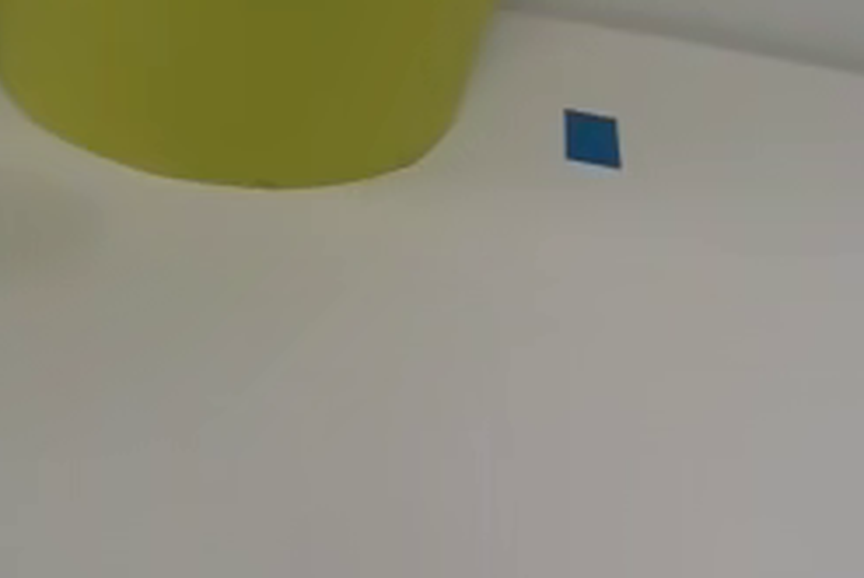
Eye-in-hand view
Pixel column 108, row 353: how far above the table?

0.0 inches.

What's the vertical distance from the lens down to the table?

8.2 inches.

